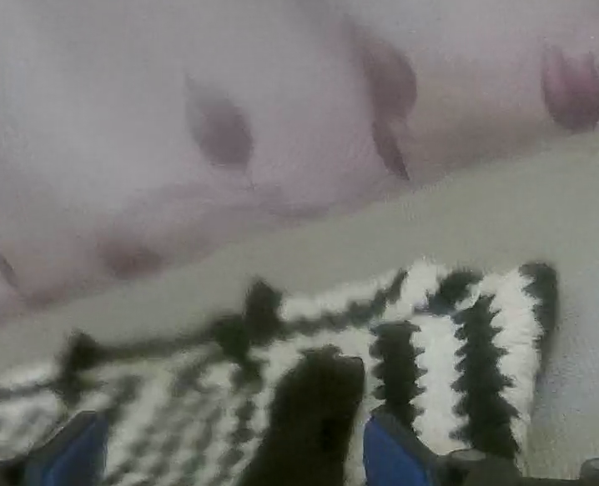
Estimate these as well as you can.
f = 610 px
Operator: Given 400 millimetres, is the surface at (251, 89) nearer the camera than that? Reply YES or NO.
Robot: NO
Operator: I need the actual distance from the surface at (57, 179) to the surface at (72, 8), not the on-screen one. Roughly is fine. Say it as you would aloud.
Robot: one hundred sixty-four millimetres
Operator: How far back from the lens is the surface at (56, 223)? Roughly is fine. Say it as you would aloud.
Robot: five hundred seventy-five millimetres
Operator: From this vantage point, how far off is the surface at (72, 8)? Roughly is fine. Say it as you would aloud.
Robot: four hundred eighty-two millimetres
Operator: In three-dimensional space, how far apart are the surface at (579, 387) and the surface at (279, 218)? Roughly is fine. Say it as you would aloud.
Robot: three hundred sixty-two millimetres
